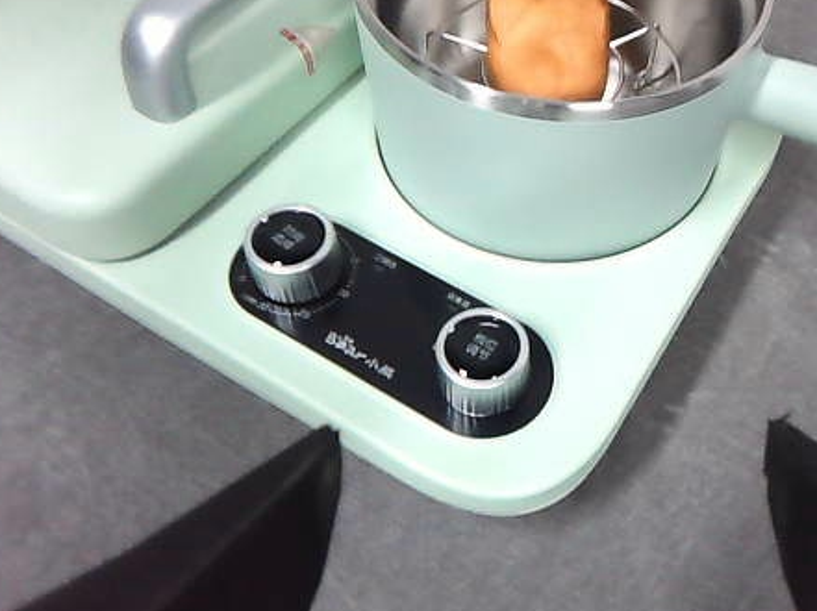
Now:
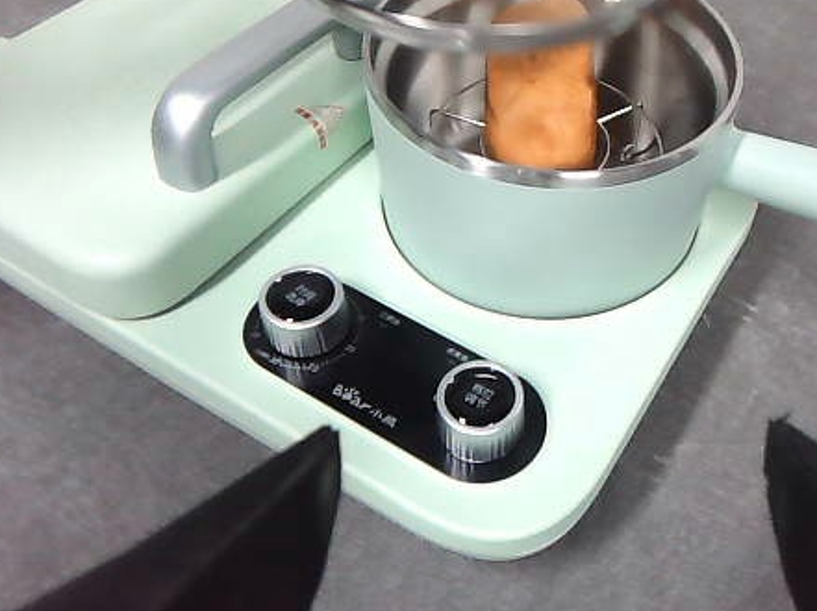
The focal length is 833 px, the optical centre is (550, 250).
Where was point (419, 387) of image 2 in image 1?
[417, 336]
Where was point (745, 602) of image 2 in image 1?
[760, 557]
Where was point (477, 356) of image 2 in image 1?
[479, 302]
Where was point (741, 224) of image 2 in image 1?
[764, 158]
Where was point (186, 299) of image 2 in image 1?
[166, 239]
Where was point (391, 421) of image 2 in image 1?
[388, 372]
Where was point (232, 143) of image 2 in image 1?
[210, 68]
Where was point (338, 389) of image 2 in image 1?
[331, 338]
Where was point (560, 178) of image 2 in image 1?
[569, 110]
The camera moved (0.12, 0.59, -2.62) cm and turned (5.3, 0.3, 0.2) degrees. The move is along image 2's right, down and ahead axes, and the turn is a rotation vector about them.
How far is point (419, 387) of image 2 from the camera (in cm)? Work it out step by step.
Match in image 1: (417, 336)
Lens distortion: small
Corrected for the turn = (417, 336) rotated by (-5.3, -0.3, -0.2) degrees = (411, 415)
Disparity in y = 415 - 387 = 28 px
Pixels from centre = 415 - 250 = 165 px
Depth = (focal length * move down - pixels from centre * move ahead) / disparity = (833 * 0.59 - 165 * (-2.62)) / 28 = (491.47 - (-432.3)) / 28 = 923.77 / 28 = 33.0 cm
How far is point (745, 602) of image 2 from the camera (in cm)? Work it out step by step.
Match in image 1: (760, 557)
Lens distortion: small
Corrected for the turn = (760, 557) rotated by (-5.3, -0.3, -0.2) degrees = (765, 647)
Disparity in y = 647 - 602 = 45 px
Pixels from centre = 647 - 250 = 397 px
Depth = (focal length * move down - pixels from centre * move ahead) / disparity = (833 * 0.59 - 397 * (-2.62)) / 45 = (491.47 - (-1040.14)) / 45 = 1531.61 / 45 = 34.0 cm
